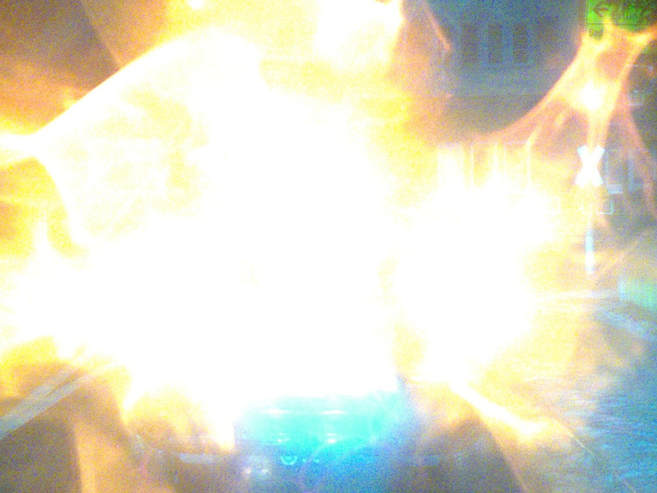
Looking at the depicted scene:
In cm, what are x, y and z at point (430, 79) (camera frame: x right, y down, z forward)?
(308, -500, 5335)

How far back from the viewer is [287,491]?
7.96 m

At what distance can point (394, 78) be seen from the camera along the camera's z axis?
176 feet

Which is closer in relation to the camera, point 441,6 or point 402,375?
point 402,375

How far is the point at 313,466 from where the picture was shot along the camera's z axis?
26.1ft

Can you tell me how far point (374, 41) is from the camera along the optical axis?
176ft

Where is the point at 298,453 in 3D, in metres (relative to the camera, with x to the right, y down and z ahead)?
(-0.13, 0.92, 7.95)

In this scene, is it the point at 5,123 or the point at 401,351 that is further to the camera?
the point at 5,123

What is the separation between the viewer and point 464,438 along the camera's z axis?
804 cm

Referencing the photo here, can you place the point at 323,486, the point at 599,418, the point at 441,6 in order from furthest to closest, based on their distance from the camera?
the point at 441,6 > the point at 599,418 > the point at 323,486

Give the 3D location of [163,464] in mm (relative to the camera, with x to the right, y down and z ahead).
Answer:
(-748, 985, 8036)

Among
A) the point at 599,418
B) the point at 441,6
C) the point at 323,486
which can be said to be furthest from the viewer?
the point at 441,6

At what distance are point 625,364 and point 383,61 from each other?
39702mm

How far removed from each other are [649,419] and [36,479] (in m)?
3.89

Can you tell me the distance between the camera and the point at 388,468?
26.3 ft

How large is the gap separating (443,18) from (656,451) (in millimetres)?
44227

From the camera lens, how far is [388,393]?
26.3 ft

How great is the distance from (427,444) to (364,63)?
46210 millimetres

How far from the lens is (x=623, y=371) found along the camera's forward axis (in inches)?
553

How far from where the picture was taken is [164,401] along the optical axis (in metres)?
8.07

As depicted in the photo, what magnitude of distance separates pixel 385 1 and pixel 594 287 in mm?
29807

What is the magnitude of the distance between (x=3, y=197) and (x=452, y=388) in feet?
156

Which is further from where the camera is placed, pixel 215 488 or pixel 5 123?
pixel 5 123
